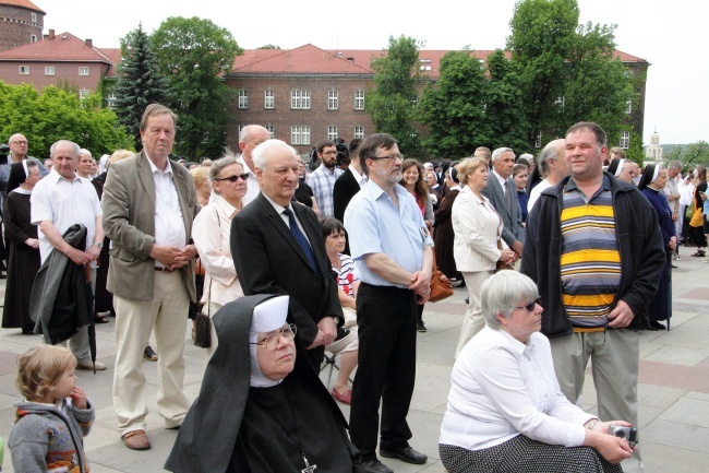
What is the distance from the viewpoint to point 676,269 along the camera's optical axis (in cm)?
1571

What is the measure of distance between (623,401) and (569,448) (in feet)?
3.49

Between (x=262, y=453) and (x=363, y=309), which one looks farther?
(x=363, y=309)

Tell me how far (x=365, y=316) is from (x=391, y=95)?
224 feet

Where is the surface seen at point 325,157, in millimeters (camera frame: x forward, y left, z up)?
(8922, 353, 960)

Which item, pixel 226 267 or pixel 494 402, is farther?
pixel 226 267

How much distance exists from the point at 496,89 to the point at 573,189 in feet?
182

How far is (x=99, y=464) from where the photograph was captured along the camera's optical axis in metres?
4.81

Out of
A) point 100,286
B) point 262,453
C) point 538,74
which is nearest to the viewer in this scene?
point 262,453

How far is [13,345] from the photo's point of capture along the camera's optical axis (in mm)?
8211

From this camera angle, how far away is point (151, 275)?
5230mm

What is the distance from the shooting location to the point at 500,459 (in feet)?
11.3

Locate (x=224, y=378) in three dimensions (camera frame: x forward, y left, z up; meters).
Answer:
(2.86, 0.51, -0.56)

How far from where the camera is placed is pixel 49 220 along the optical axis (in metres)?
6.74

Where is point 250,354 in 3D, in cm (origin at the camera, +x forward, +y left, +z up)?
(285, 41, -46)

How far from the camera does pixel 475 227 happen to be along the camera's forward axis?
704cm

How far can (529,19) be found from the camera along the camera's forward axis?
191 ft

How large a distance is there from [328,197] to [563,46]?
172 feet

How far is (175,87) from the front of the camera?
6850 centimetres

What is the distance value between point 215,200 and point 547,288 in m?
2.43

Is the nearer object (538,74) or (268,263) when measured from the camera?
(268,263)

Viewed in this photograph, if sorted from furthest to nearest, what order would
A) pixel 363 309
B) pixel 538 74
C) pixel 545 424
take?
pixel 538 74
pixel 363 309
pixel 545 424

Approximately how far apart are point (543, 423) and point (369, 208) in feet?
6.08
